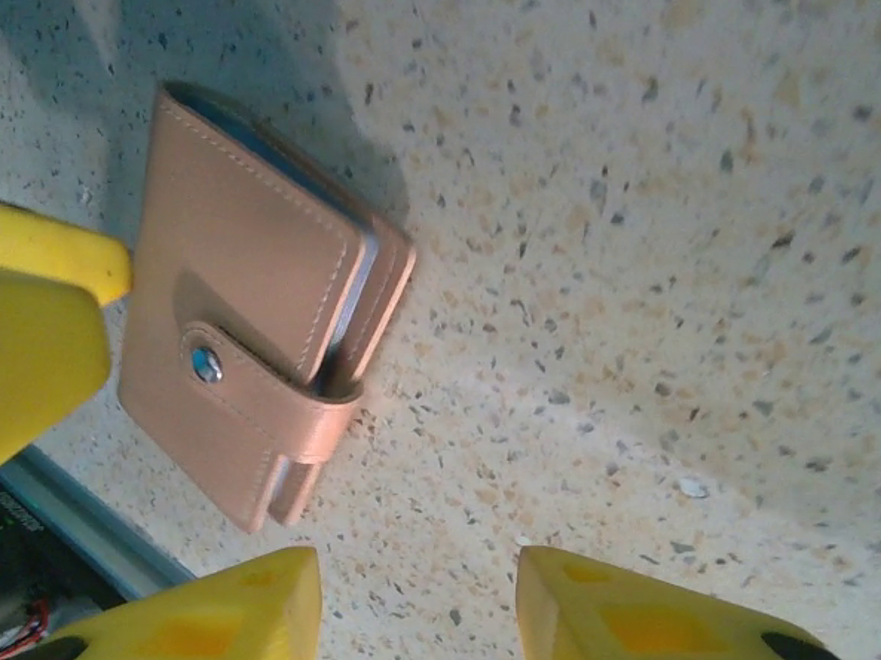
Aligning the TCP with the wallet at <251, 295> requires a shift to the left.
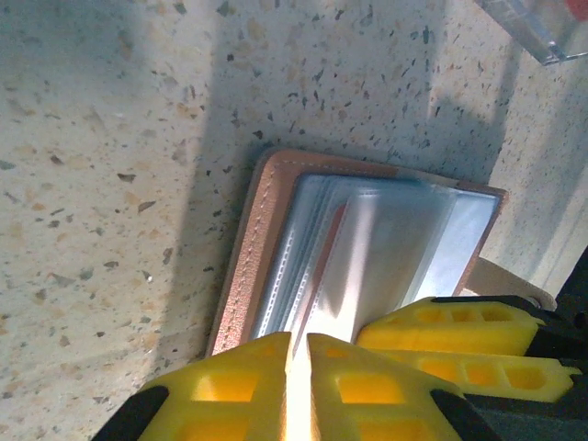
Aligning the TCP with the credit card at <337, 231> requires a shift to the right.
